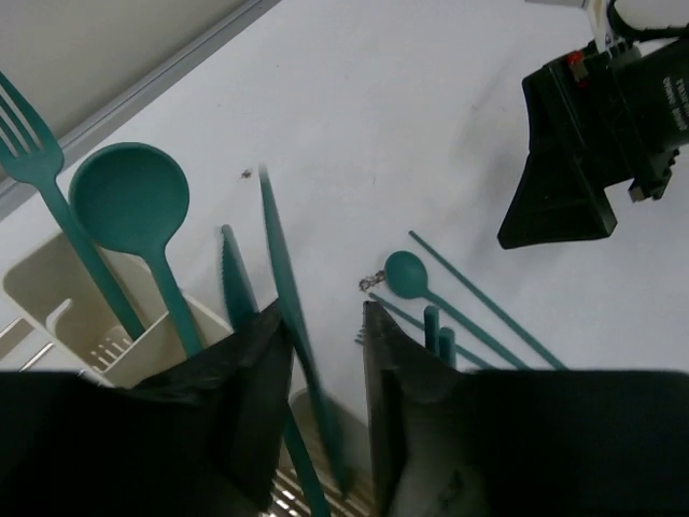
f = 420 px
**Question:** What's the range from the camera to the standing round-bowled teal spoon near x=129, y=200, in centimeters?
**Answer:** The depth is 15.7 centimeters.

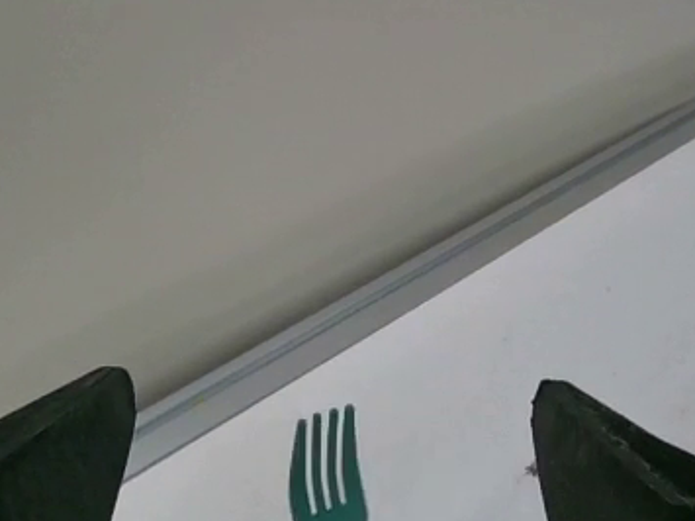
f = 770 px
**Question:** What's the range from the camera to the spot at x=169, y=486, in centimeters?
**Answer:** The depth is 45.9 centimeters.

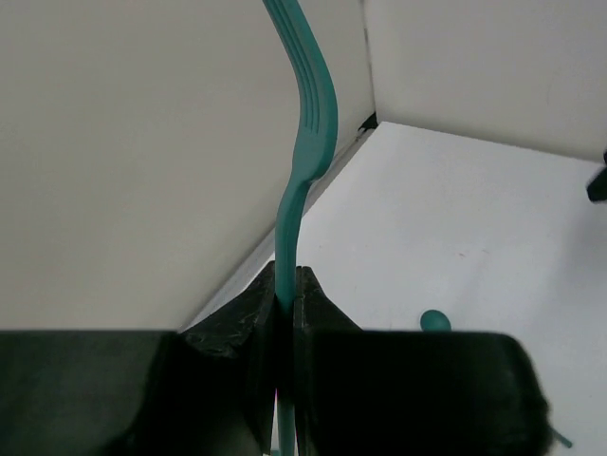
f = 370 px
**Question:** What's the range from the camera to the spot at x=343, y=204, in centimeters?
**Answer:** The depth is 73.7 centimeters.

